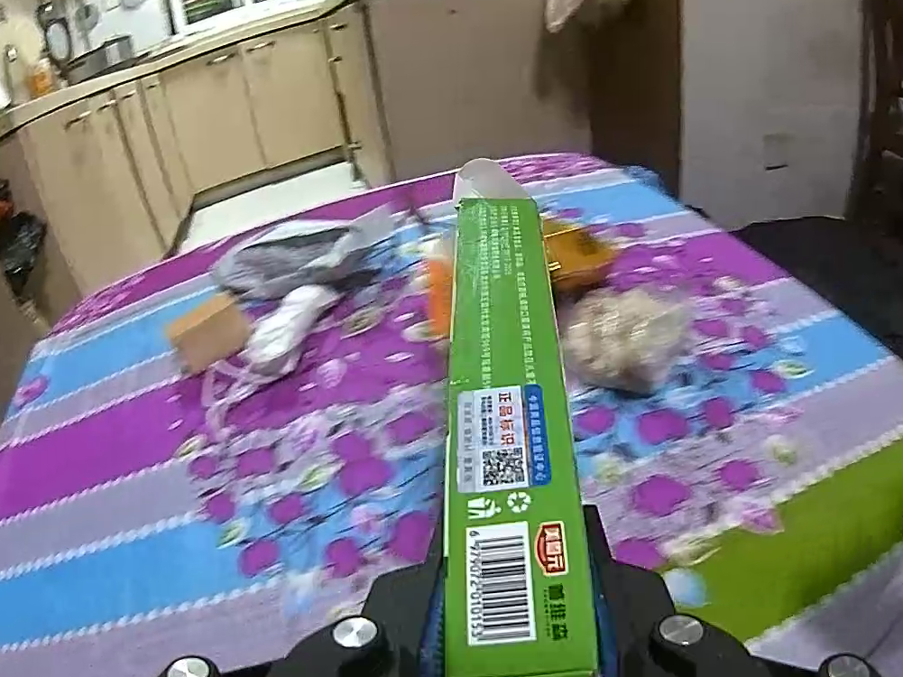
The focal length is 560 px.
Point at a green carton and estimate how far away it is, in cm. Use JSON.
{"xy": [517, 579], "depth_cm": 9.0}
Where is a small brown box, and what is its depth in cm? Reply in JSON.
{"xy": [207, 334], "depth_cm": 29.7}
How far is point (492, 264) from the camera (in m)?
0.147
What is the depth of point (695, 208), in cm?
119.2
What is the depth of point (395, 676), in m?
0.074
